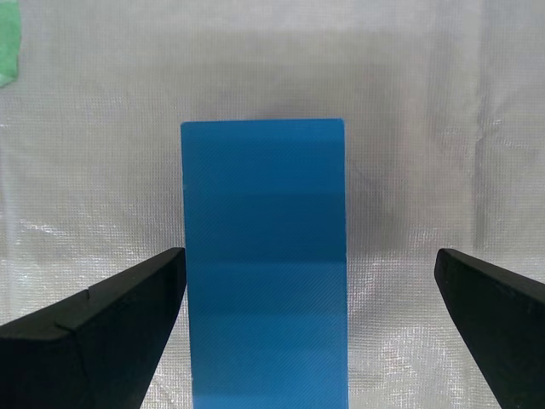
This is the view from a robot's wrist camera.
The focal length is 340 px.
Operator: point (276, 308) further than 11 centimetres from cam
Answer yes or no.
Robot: no
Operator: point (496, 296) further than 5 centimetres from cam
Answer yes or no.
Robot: yes
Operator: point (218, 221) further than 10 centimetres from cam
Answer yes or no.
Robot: no
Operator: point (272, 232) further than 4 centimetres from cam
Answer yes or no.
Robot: yes
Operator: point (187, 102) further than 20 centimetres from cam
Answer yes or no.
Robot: no
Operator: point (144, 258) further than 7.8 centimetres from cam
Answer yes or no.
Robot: yes
